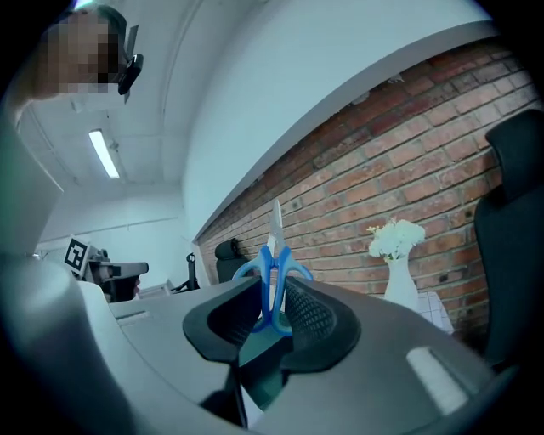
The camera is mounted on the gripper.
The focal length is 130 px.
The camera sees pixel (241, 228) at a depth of 100.2 centimeters.
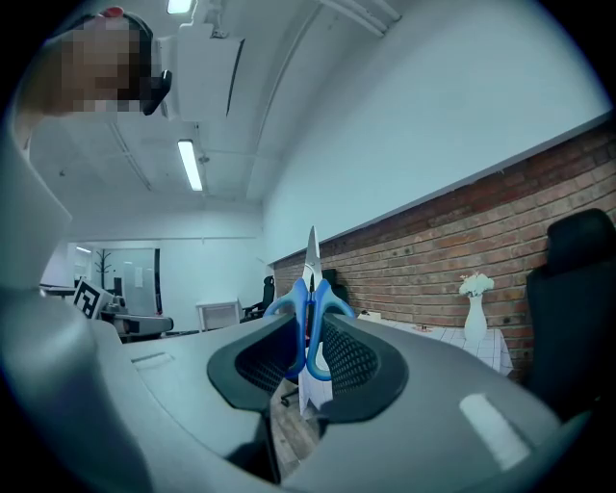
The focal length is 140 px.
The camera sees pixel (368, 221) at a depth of 86.5 centimeters.
